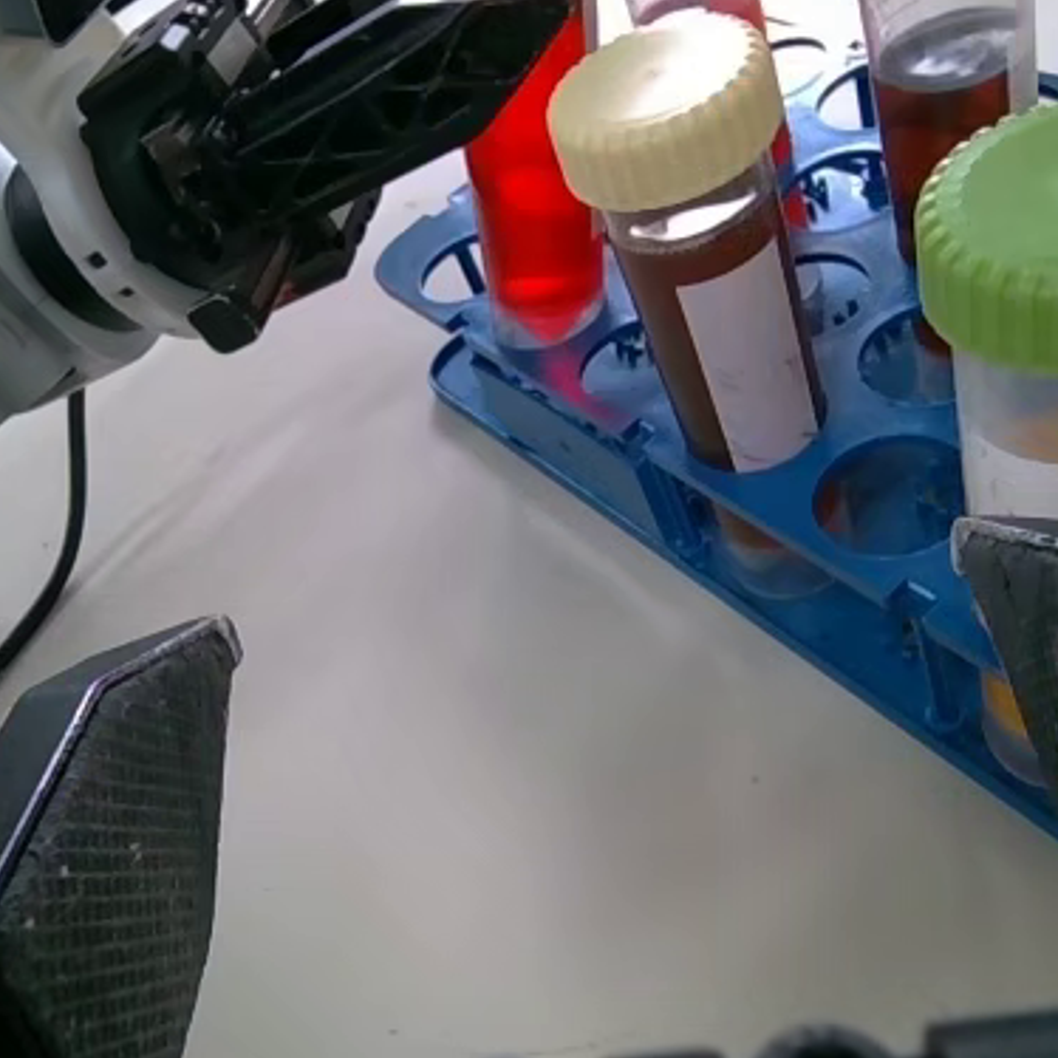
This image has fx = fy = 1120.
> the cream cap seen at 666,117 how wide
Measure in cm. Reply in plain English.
The width across the cream cap seen at 666,117 works out to 3.4 cm.
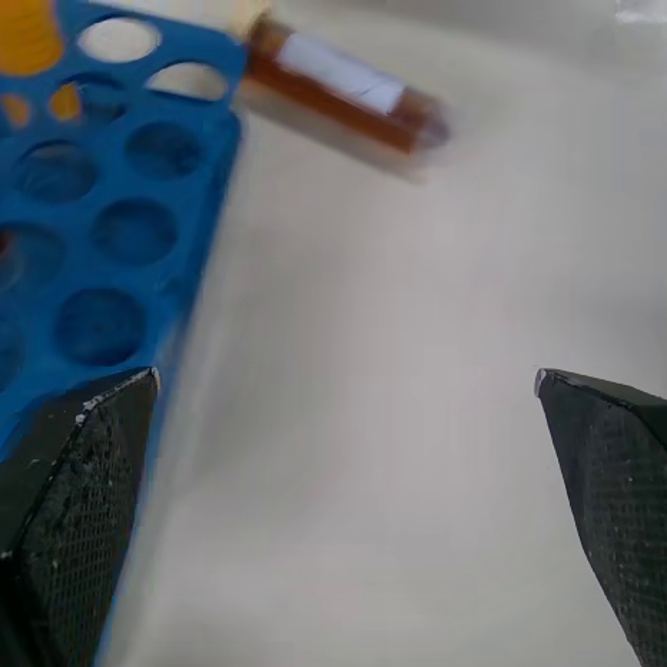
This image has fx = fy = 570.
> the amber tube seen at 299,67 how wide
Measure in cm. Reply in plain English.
The width across the amber tube seen at 299,67 works out to 2.8 cm.
